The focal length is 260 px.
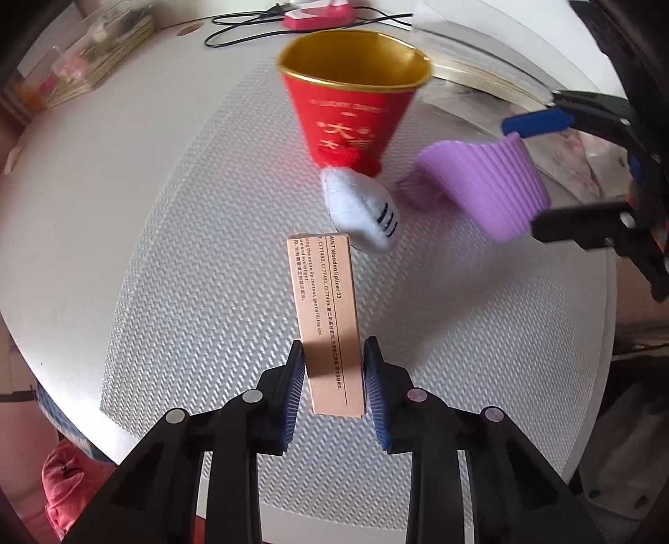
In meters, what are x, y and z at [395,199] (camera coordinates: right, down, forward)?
(0.039, -0.056, 0.156)

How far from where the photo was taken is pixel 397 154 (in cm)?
16.2

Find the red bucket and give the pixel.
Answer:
[356, 109]

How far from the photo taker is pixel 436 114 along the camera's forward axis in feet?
0.558

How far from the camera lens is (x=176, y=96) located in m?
0.174

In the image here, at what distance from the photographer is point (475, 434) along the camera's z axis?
6.2cm

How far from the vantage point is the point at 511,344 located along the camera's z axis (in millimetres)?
141

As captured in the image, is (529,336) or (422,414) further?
(529,336)

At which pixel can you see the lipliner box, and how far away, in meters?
[328,322], 0.114 meters

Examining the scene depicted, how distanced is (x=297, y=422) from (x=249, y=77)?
0.926 feet

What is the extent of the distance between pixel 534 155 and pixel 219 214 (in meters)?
0.282

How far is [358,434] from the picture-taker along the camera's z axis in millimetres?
134

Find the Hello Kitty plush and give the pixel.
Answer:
(363, 213)

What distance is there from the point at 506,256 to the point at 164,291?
0.228 m

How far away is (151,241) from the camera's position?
150mm

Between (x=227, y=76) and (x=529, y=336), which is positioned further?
(x=227, y=76)

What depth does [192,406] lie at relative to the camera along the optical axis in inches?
5.29

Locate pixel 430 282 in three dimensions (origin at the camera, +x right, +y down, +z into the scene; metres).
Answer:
(0.057, -0.003, 0.147)

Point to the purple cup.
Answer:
(485,188)

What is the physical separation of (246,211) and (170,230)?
57 mm

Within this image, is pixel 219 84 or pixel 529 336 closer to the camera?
pixel 529 336
